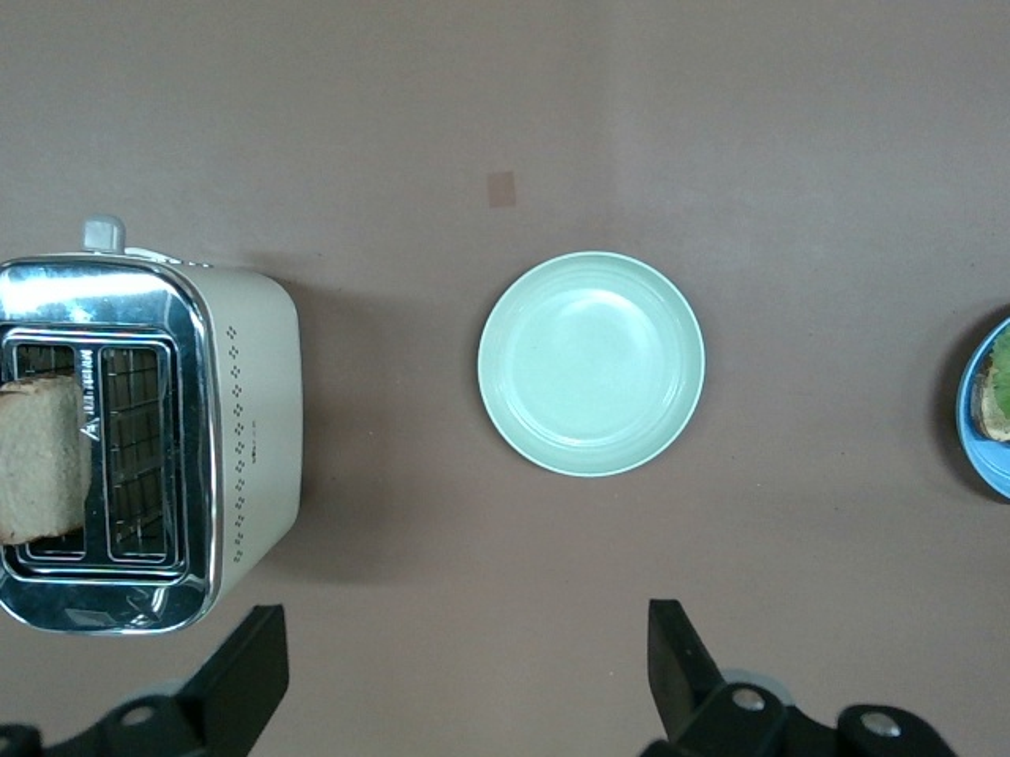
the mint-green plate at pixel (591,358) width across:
19.8 centimetres
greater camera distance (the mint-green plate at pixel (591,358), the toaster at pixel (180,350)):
The mint-green plate
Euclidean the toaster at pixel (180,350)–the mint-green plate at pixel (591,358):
32.7 centimetres
